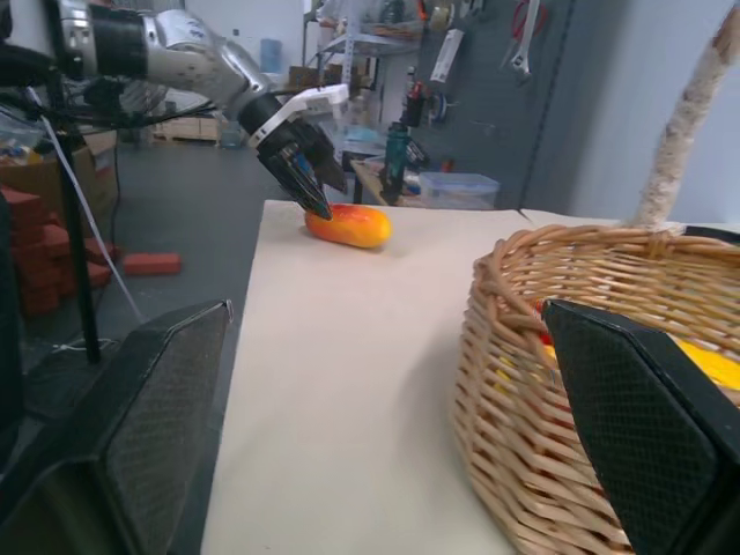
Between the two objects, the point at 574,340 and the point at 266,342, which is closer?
the point at 574,340

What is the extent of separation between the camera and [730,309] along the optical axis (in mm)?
282

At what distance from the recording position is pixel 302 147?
0.459 m

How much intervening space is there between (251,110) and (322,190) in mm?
102

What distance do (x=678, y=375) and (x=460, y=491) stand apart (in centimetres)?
18.1

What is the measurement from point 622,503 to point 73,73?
441 mm

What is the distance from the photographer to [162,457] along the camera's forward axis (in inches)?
2.59

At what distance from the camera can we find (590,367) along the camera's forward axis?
8.4 centimetres

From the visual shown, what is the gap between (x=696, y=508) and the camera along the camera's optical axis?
0.058 meters

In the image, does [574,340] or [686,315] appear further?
[686,315]

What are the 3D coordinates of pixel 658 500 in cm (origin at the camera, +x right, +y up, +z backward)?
(4.2, -3.2, -6.5)

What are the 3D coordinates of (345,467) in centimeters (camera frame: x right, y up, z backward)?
(-0.9, -9.7, -23.2)

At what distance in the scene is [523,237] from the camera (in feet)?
0.880

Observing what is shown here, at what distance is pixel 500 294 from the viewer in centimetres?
19.0

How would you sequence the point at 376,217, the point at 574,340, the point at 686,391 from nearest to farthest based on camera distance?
the point at 686,391 → the point at 574,340 → the point at 376,217

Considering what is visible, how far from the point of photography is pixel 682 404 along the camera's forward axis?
62mm

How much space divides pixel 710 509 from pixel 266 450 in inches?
8.42

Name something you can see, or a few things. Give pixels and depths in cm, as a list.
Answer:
- basket (520, 416): 18.0 cm
